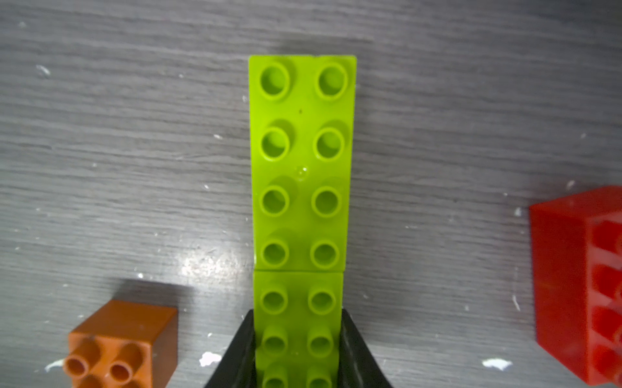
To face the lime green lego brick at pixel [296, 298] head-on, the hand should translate one millimetre to the left and twenty-seven millimetres up.
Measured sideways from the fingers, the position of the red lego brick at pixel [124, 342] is sixty-six millimetres to the left.
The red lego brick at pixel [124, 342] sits eighty-two millimetres from the camera.
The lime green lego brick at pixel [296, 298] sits seventy-three millimetres from the camera.
